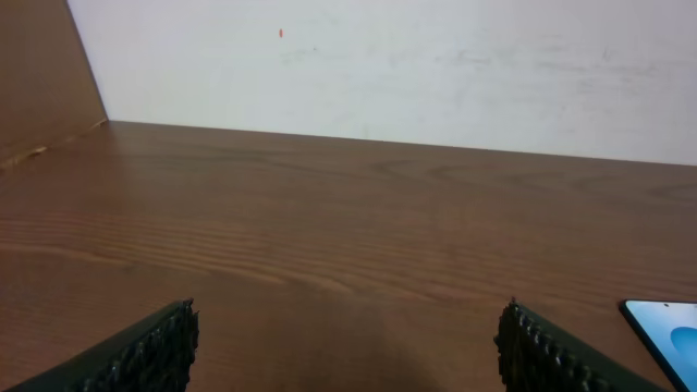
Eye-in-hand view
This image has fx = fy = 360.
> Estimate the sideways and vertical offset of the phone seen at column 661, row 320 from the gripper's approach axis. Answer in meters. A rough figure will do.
0.26 to the right; 0.15 down
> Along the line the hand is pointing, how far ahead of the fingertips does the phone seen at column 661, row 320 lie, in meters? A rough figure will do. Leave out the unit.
0.15
